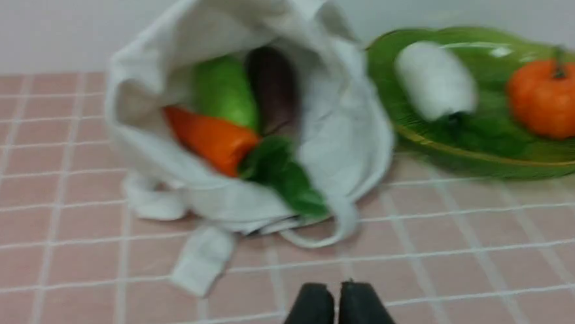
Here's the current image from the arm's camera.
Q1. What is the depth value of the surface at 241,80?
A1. Close to 478 mm.

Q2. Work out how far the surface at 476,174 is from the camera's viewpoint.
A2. Estimated at 478 mm.

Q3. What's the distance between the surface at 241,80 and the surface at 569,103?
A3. Roughly 270 mm in a straight line.

